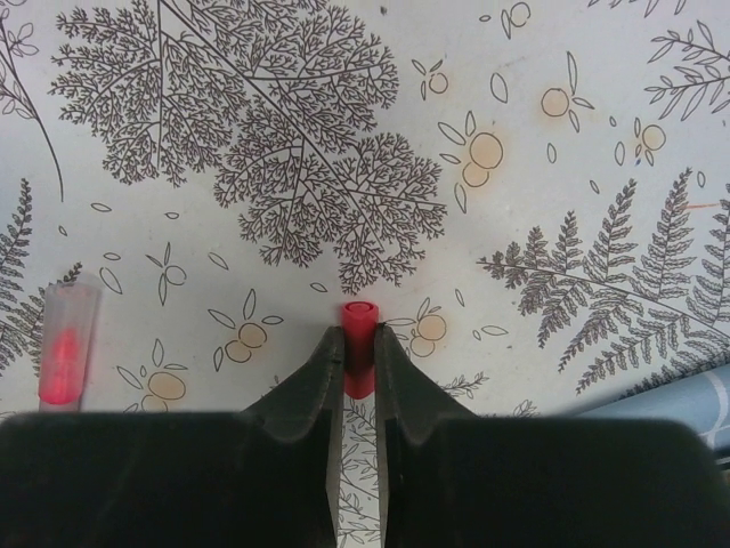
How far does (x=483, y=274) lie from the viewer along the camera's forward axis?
0.148 meters

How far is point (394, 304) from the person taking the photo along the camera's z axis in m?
0.150

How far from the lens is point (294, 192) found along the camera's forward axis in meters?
0.137

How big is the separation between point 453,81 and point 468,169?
0.026 m

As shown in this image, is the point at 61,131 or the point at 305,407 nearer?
the point at 305,407

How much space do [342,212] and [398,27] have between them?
0.054m

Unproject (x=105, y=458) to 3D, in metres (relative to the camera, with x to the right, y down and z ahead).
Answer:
(-0.019, 0.013, 0.033)

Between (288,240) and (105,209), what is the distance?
0.056 m

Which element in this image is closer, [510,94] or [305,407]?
[305,407]

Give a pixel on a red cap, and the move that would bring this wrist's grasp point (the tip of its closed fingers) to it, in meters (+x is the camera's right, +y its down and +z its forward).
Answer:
[359, 324], offset (0.000, -0.004, -0.005)

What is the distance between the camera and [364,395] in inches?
6.17

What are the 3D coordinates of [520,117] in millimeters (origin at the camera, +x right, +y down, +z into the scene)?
(46, -48, 133)

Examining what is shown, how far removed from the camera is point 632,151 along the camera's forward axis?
137mm

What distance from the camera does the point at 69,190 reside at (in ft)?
0.438

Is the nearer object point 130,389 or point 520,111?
point 520,111

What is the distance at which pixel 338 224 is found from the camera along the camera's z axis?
0.141 m

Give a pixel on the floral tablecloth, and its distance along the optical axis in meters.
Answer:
(548, 172), 0.138 meters

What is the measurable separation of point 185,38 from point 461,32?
0.251ft

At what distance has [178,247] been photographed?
0.461 ft
